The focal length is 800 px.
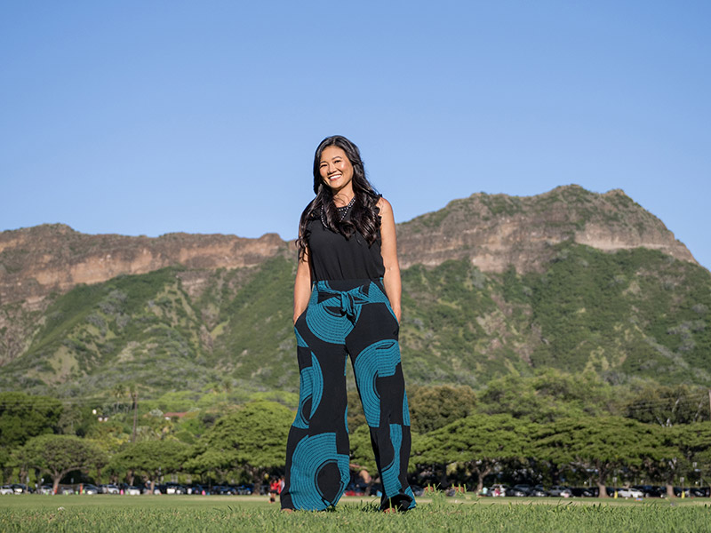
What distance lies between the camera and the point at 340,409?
595 cm

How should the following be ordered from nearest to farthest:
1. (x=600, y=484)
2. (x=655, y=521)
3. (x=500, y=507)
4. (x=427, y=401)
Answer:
(x=655, y=521) < (x=500, y=507) < (x=600, y=484) < (x=427, y=401)

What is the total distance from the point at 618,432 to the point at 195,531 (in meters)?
48.1

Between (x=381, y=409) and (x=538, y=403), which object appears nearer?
(x=381, y=409)

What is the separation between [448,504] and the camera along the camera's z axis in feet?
19.7

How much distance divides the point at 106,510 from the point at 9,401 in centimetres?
8091

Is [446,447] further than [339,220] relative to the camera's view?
Yes

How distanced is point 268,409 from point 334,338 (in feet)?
183

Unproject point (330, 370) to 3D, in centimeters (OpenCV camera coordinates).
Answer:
(-19, 77, 591)

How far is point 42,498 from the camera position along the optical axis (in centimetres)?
4138

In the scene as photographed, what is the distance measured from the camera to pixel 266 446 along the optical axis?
5662cm

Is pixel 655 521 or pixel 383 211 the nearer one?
pixel 655 521

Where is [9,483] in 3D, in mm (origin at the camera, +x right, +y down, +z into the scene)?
(-28582, 17942, 66062)

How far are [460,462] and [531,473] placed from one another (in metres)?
7.57

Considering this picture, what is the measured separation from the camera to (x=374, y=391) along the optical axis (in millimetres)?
5848

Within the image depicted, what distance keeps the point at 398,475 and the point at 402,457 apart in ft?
0.59

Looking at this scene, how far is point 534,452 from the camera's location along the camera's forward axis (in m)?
51.8

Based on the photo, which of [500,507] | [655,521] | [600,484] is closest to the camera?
[655,521]

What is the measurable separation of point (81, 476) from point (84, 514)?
235 feet

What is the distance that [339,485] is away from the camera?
5.89 meters

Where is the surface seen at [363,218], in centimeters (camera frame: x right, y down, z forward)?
(7, -37, 616)

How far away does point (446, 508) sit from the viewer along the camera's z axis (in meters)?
5.58

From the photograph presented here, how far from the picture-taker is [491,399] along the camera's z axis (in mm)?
76125
